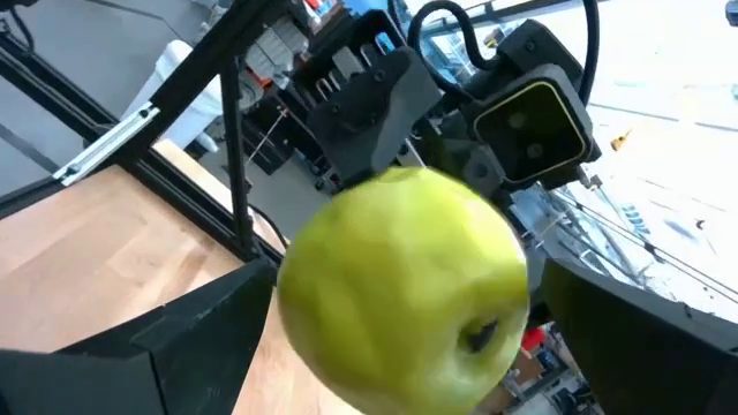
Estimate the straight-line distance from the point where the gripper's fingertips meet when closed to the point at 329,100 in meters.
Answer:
0.10

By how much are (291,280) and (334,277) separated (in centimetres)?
1.5

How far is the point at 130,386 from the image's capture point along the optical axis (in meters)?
0.05

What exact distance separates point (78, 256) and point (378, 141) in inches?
15.87

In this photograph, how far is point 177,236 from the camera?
0.52 metres

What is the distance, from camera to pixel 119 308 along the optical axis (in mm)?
377

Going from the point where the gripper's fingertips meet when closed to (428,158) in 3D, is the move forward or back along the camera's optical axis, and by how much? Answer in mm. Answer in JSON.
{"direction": "forward", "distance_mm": 87}

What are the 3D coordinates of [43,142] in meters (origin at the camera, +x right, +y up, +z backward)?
(-1.363, 0.283, -1.537)

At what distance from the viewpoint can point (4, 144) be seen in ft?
4.56

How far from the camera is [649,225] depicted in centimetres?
439.8

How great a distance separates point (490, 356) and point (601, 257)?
5938 millimetres

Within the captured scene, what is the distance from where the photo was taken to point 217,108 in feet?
6.81

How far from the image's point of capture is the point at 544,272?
0.348 feet

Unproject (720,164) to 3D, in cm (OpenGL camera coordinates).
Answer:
(308.5, 40.6, -324.8)

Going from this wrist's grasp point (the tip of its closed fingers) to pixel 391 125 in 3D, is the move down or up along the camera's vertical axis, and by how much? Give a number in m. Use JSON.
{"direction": "up", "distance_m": 0.050}

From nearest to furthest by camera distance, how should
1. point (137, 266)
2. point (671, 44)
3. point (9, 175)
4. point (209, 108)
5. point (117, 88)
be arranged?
point (137, 266) < point (9, 175) < point (209, 108) < point (117, 88) < point (671, 44)

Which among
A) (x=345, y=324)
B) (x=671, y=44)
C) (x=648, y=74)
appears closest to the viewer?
(x=345, y=324)

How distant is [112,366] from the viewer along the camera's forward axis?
5.0 cm

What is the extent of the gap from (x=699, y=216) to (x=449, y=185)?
16.146 feet

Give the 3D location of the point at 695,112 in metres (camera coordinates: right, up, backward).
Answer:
(2.815, 0.846, -3.183)

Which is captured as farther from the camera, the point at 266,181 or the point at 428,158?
the point at 266,181

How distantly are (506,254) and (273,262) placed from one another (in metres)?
0.59

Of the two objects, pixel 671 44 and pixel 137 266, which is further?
pixel 671 44

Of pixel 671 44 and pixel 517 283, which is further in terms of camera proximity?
pixel 671 44

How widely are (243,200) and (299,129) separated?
3162mm

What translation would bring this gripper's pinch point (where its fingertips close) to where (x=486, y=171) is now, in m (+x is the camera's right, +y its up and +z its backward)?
(0.050, 0.039, -0.086)

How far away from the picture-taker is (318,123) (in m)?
0.17
